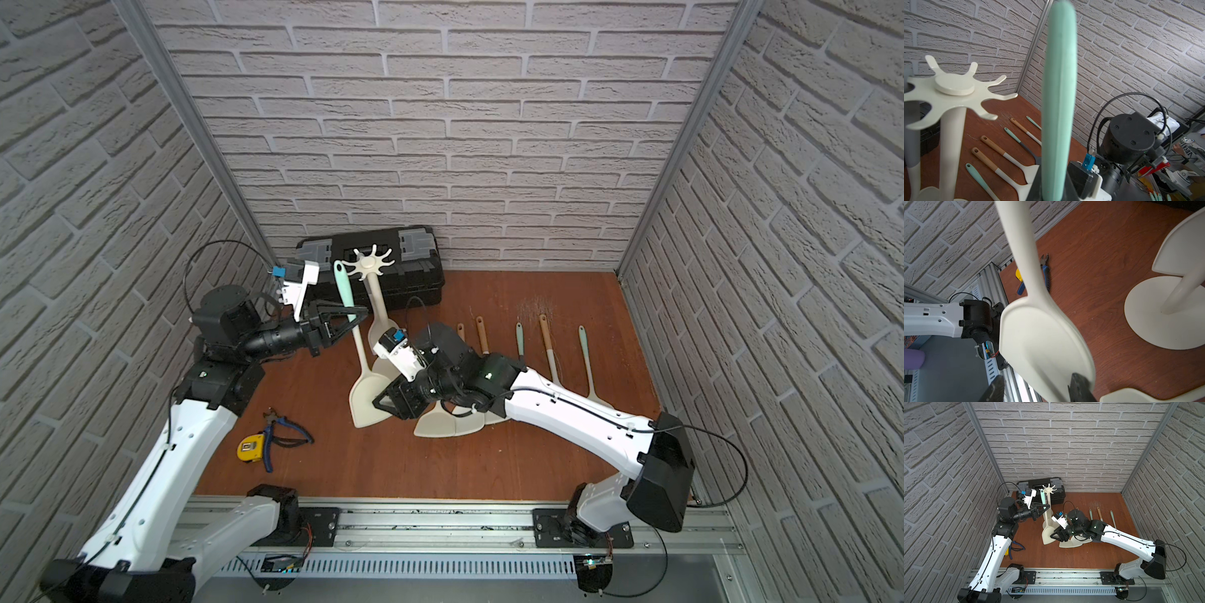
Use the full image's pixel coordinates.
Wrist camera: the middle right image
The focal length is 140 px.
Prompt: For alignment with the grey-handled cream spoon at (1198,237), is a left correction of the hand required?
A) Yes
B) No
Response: B

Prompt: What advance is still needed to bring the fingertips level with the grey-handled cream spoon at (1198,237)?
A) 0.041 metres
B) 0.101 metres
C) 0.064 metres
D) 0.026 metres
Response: B

